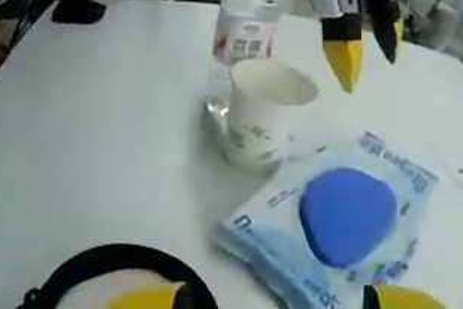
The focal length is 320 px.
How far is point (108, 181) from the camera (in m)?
0.229
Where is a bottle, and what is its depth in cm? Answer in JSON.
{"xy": [250, 11], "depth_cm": 25.5}
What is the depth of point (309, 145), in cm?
33.2
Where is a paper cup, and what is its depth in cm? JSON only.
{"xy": [266, 133], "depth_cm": 24.0}
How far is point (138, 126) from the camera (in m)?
0.286
